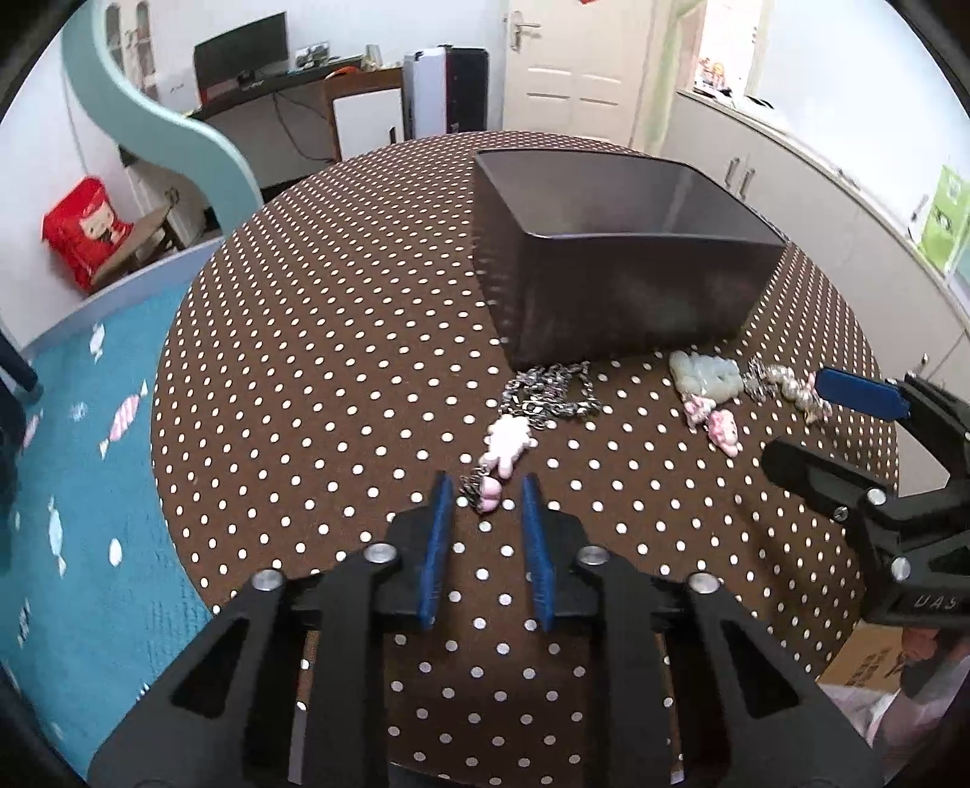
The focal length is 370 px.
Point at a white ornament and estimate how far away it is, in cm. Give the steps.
Position in the image: (510, 433)
Endpoints: (489, 472), (519, 416)
Size in the image = sqrt((519 - 489)^2 + (472 - 416)^2) = 64 px
Actual size ≈ 2.4 cm
Distance from the camera = focal length * actual size / size in the image = 370 * 2.4 / 64 = 13.9 cm
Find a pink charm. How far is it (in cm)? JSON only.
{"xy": [722, 428], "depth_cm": 14.1}
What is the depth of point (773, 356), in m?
0.177
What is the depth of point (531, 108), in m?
1.622
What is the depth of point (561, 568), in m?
0.076
